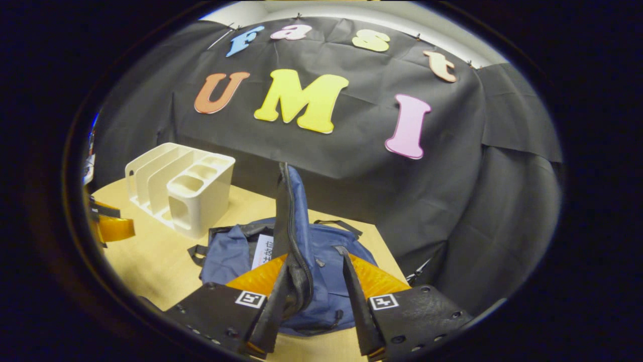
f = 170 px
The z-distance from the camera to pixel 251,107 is twenty-three inches.
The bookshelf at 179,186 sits twelve inches from the camera.
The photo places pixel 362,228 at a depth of twenty-six inches.
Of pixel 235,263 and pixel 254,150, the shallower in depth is pixel 235,263.
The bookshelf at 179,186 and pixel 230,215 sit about nine inches from each other.
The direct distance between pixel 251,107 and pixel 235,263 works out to twenty-seven inches.
